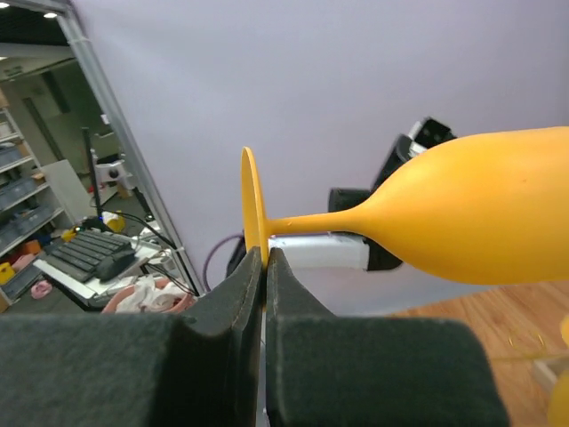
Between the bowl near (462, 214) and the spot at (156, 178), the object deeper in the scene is the spot at (156, 178).
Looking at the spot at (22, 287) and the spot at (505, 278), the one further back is the spot at (22, 287).
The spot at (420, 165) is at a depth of 14.1 cm.
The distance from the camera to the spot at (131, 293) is 109.1 cm.
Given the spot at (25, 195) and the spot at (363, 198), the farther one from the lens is the spot at (25, 195).
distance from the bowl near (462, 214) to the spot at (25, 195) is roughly 552.6 cm
